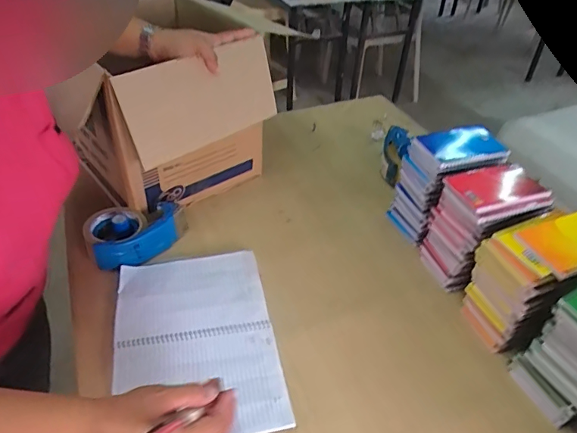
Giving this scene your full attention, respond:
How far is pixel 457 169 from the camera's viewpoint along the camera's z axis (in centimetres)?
72.2

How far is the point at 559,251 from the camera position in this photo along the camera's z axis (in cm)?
58.8

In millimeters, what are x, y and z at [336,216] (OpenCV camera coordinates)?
(93, 1, 872)

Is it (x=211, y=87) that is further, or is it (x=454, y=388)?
(x=211, y=87)

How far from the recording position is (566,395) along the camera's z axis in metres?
0.56

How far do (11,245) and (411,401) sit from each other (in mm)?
538

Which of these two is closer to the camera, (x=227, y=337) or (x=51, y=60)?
(x=51, y=60)

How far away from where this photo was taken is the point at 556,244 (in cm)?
59.7

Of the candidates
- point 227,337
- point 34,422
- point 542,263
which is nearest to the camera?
point 34,422

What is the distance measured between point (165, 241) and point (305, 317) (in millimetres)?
278

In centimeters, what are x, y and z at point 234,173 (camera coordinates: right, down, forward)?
(-11.3, -8.9, 94.1)

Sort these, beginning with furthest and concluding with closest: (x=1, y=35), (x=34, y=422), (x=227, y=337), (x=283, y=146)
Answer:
1. (x=283, y=146)
2. (x=227, y=337)
3. (x=34, y=422)
4. (x=1, y=35)

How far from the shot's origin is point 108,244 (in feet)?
2.38

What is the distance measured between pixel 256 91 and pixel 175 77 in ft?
0.52

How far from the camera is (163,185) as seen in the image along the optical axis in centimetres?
80.9

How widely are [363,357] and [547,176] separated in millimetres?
519

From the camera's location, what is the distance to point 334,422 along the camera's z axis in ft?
1.89

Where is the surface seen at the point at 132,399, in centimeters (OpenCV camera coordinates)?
(-15.5, 18.1, 44.6)

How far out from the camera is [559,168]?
0.87 meters

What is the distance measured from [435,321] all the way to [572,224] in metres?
0.24

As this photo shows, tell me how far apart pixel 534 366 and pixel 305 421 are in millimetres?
305

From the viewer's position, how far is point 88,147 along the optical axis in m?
0.86
